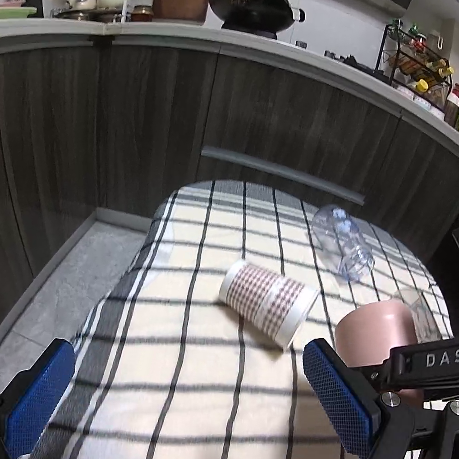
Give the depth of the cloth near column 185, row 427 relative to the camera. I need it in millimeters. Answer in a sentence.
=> The cloth near column 185, row 427 has a depth from the camera of 205 mm.
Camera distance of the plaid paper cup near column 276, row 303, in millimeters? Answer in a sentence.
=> The distance from the camera to the plaid paper cup near column 276, row 303 is 254 mm.
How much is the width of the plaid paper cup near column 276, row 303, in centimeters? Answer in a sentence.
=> To grasp the plaid paper cup near column 276, row 303, the gripper must open about 5.7 cm.
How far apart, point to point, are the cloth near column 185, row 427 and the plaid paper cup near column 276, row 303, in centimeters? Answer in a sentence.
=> From the cloth near column 185, row 427 to the plaid paper cup near column 276, row 303 it is 14.1 cm.
